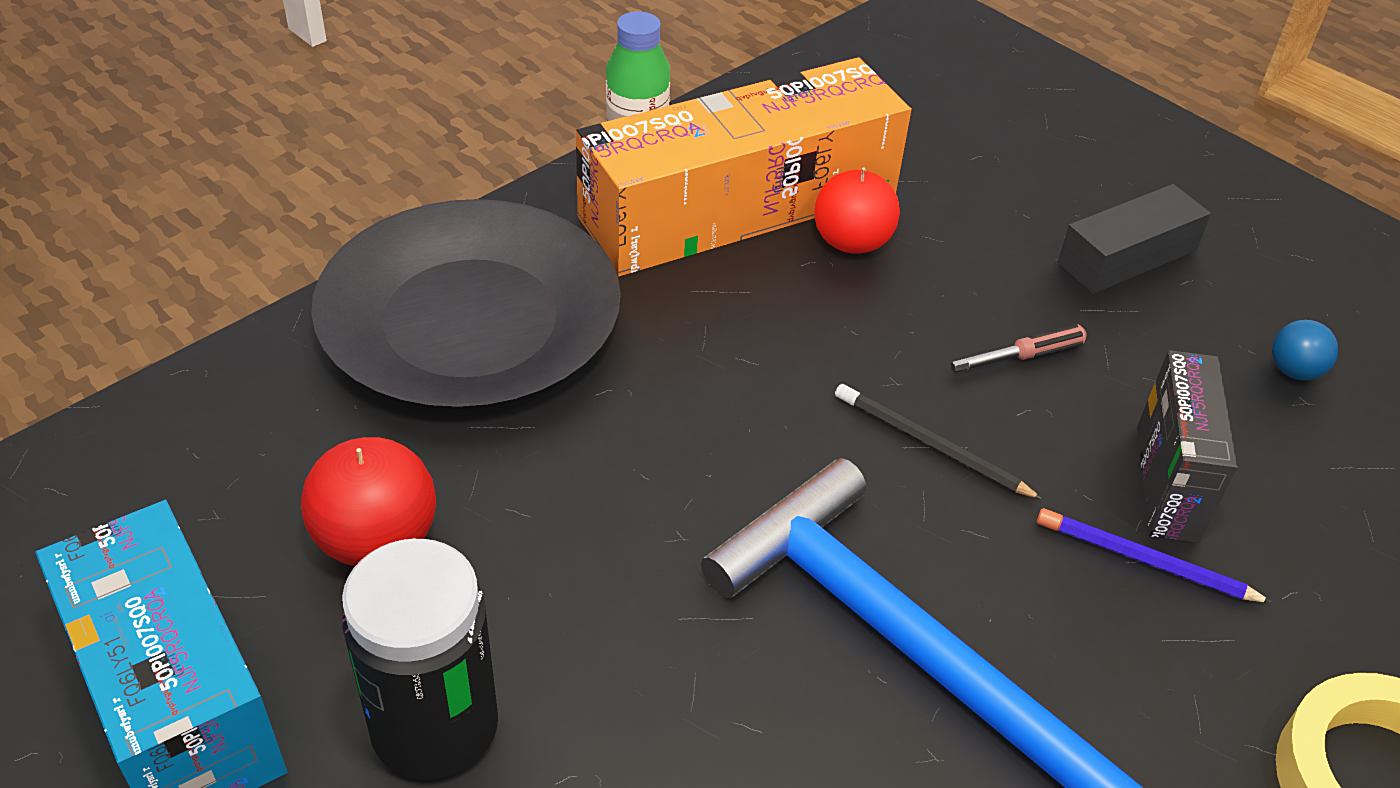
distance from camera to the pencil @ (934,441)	0.85 metres
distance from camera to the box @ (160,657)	0.65 metres
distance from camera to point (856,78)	1.00 metres
